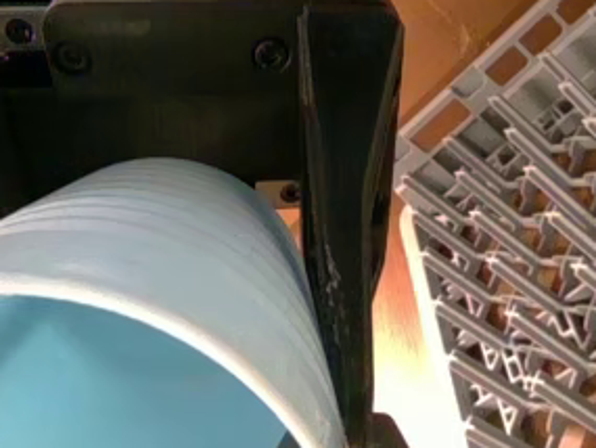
Of the surface at (534,264) and the surface at (63,49), which is a longer way from the camera?

surface at (534,264)

is the surface at (34,428) closer than 4.9 cm to the camera
(yes/no)

no

From the camera, how far is the surface at (548,245)? In cm, please. A rough figure will do.

55

